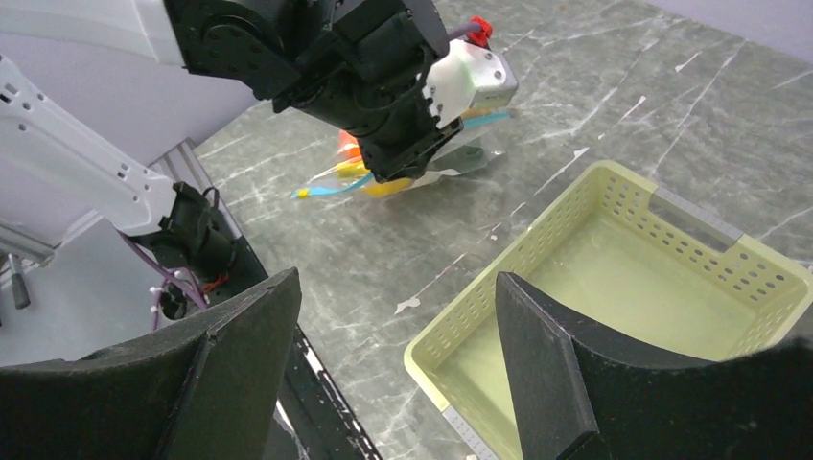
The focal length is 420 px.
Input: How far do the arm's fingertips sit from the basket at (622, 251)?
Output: 39.6 cm
